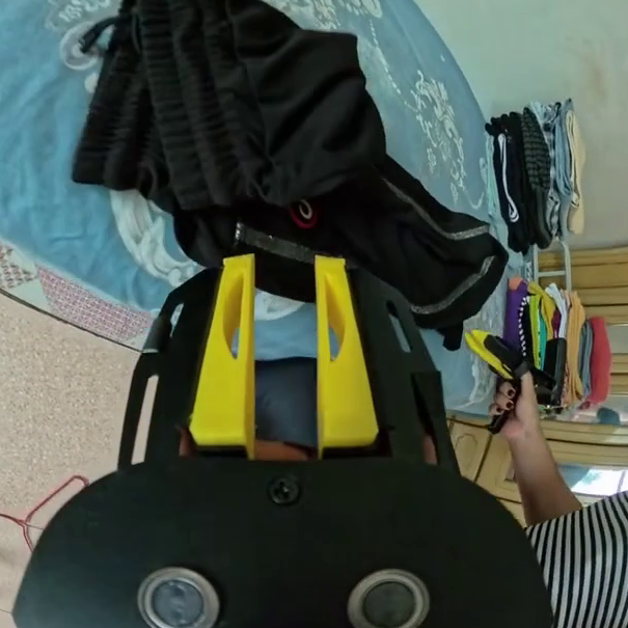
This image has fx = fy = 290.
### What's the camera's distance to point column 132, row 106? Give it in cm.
15.5

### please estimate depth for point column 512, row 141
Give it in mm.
804

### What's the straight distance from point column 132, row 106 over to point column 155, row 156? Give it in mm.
47

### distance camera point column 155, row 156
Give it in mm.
174

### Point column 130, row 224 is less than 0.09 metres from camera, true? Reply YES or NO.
NO.

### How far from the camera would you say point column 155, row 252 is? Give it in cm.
20.5

